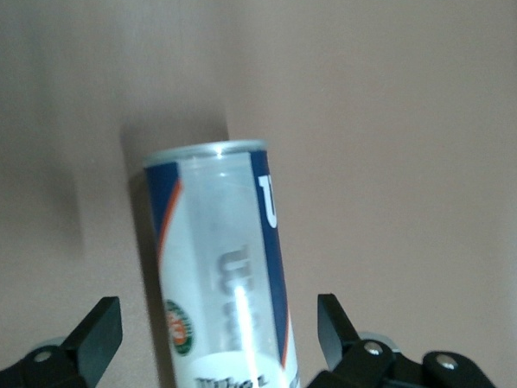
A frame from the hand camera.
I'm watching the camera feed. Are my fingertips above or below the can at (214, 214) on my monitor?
below
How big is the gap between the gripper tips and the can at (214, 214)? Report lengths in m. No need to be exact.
0.04 m
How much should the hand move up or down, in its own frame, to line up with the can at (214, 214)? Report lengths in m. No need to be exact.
up by 0.04 m
